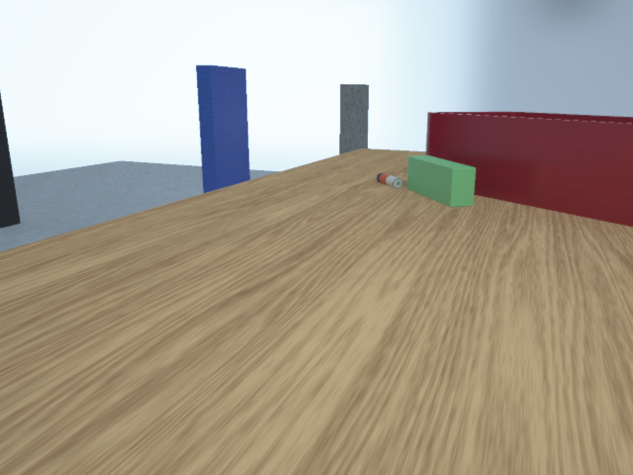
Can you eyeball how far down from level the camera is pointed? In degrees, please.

15

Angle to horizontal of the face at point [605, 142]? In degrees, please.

90

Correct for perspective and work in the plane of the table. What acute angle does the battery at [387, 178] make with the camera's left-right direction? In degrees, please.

70

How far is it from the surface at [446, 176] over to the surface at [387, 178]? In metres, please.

0.14

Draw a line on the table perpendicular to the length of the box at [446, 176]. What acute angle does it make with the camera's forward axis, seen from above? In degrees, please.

76

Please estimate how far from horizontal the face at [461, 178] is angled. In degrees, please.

90

